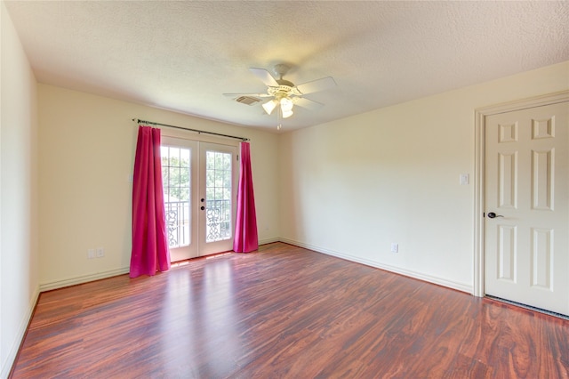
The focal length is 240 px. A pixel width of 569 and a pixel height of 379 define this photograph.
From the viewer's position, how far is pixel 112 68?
2445 millimetres

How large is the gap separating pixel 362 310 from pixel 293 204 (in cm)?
294

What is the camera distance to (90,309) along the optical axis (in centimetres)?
249

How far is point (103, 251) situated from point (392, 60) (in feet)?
13.8

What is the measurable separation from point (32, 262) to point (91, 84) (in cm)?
208

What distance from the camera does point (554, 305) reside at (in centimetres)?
239

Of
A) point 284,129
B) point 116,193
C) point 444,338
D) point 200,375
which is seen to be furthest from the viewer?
point 284,129

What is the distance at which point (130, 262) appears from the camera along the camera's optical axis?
3.41 meters

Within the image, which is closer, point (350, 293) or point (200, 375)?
point (200, 375)

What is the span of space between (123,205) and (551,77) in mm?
5271

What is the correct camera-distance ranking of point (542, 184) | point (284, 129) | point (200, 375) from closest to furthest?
point (200, 375) < point (542, 184) < point (284, 129)

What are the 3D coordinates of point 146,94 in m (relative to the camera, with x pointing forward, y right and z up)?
(3.15, -1.83, 1.25)

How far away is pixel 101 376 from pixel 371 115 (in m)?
4.22

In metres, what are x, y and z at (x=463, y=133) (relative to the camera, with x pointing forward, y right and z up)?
(2.92, 2.19, 0.69)

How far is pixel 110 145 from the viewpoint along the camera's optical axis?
3328 millimetres

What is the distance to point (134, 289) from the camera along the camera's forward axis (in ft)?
9.70

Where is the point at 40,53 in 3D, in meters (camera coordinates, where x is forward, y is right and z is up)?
(2.20, -2.25, 1.25)

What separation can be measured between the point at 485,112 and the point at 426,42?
1418 millimetres

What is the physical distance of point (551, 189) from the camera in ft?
7.91

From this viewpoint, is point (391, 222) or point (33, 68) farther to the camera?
point (391, 222)

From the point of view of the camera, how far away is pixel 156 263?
3.53 metres

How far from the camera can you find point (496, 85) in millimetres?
2689

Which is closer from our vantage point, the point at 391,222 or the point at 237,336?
the point at 237,336
